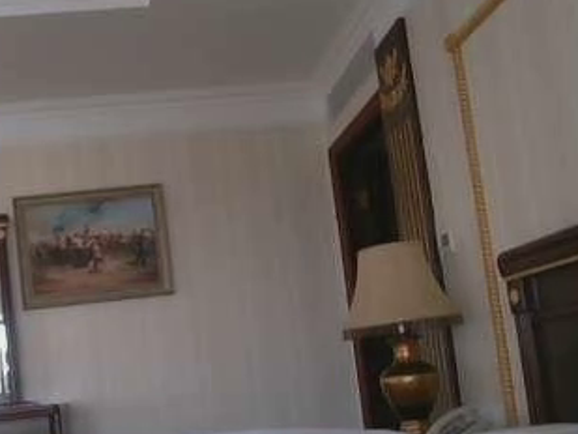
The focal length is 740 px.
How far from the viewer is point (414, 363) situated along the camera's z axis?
2732 mm

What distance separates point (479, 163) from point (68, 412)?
2.368 meters

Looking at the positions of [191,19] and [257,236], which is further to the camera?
[257,236]

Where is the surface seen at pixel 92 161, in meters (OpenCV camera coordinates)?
(-1.077, -0.304, 4.011)

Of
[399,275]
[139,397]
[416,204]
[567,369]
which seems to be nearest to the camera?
[567,369]

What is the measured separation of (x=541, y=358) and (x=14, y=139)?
2.925 m

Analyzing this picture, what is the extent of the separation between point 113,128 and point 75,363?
131.5 centimetres

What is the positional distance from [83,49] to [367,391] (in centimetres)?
224.6

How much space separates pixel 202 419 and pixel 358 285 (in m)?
1.448

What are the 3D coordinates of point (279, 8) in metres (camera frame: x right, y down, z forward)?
(-0.055, -0.927, 3.484)

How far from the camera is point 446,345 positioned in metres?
2.975

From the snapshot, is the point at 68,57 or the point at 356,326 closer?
the point at 356,326

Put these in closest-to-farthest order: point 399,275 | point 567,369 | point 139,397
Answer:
1. point 567,369
2. point 399,275
3. point 139,397

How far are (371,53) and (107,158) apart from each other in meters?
1.491

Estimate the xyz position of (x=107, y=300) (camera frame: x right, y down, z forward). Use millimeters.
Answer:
(-968, 441, 3844)

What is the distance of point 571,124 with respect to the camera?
218.3 cm

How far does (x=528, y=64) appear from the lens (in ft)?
7.789

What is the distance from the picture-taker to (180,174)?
4104mm

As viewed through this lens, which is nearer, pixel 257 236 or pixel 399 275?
pixel 399 275

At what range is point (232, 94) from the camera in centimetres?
426.1

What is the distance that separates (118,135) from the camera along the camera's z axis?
407.7 centimetres

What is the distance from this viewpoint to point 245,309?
400.6 centimetres

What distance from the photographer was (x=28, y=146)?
3952mm
